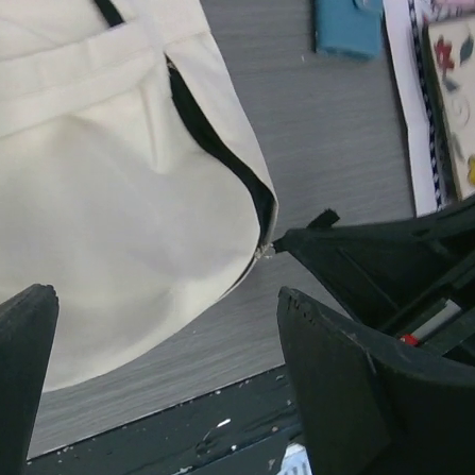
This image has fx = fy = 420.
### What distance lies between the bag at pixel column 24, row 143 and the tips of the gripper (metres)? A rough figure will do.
0.14 metres from the fingertips.

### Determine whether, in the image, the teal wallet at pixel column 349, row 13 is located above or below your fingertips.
In the image, the teal wallet at pixel column 349, row 13 is above the fingertips.

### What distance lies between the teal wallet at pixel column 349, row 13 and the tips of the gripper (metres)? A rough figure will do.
0.40 metres from the fingertips.

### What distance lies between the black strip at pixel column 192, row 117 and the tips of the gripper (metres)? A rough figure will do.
0.18 metres from the fingertips.

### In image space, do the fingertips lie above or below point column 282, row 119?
In the picture, the fingertips are below point column 282, row 119.

